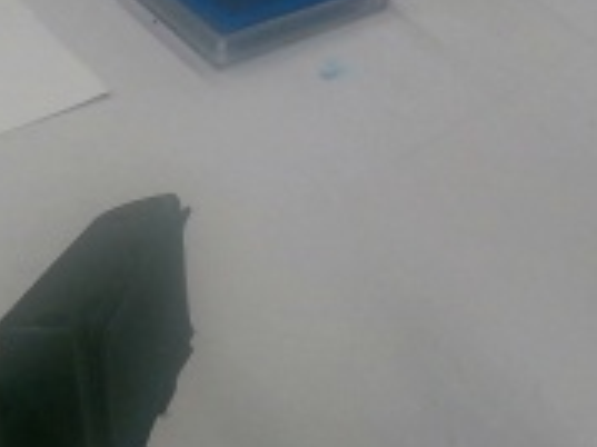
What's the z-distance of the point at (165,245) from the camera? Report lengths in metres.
0.089 m

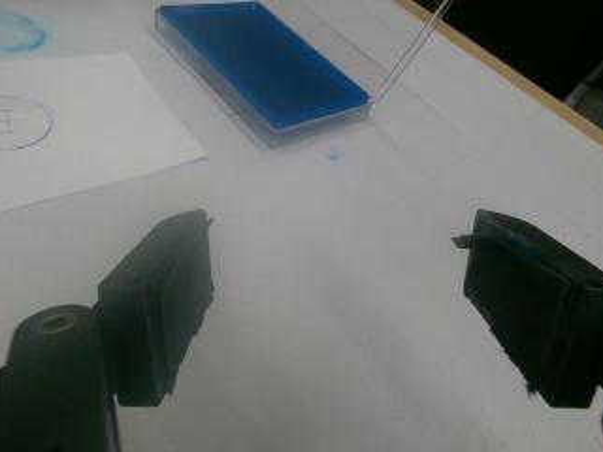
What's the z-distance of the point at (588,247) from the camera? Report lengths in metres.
0.267 m

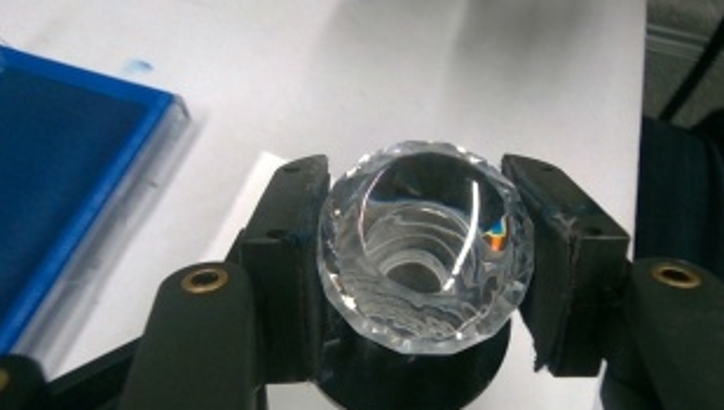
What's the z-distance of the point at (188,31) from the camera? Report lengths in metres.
0.253 m

